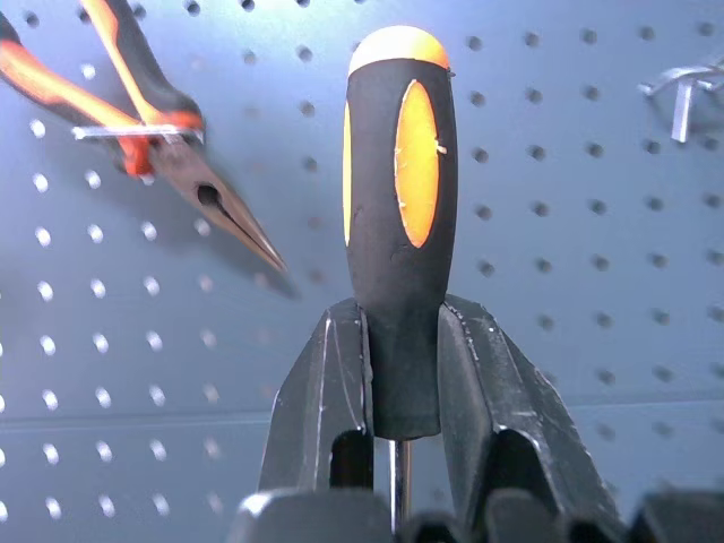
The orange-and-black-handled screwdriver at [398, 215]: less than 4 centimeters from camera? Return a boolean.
false
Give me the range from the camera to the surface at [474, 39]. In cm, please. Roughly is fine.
The camera is 21 centimeters from the surface at [474, 39].
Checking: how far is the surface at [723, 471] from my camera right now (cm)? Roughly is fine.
The surface at [723, 471] sits about 21 centimeters away.
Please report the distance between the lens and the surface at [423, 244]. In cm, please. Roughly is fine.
Its depth is about 9 centimeters.
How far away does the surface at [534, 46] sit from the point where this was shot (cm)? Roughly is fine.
Roughly 20 centimeters from the viewpoint.
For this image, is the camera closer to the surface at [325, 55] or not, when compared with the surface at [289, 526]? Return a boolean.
false
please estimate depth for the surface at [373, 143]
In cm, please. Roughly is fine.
It's roughly 9 centimeters from the lens.
